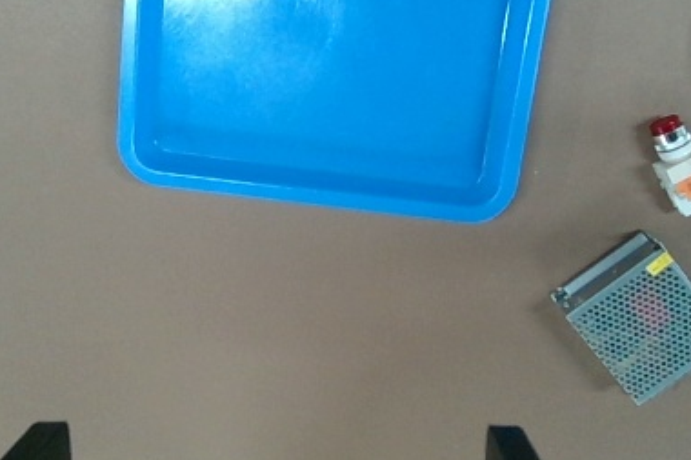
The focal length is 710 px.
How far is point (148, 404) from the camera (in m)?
0.673
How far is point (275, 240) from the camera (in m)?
0.630
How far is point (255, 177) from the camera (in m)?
0.597
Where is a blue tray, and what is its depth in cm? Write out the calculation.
Pixel: (335, 22)
Edges: (124, 12), (540, 59)
Span in the image = √((540 − 124)² + (59 − 12)²) = 419 px
Physical span ≈ 33.2 cm
Distance = focal length × physical span ÷ span in the image = 710 × 33.2 ÷ 419 = 56.3 cm
